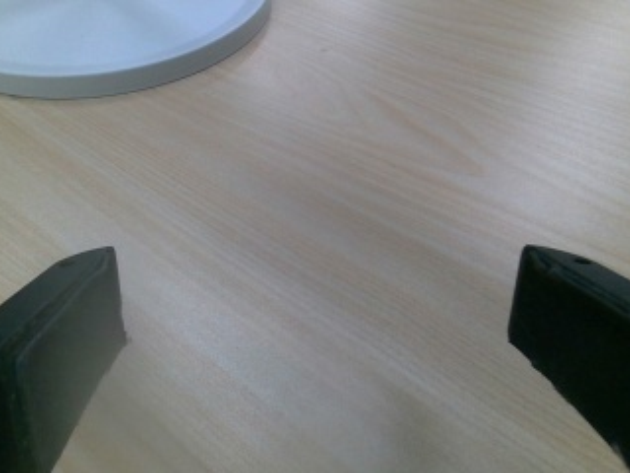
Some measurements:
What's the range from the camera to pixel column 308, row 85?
21.9 centimetres
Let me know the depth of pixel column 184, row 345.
13.4 centimetres
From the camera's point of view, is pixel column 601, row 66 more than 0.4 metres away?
Nope
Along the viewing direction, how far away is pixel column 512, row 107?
22.2 centimetres
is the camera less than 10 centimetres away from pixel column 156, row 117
Nope
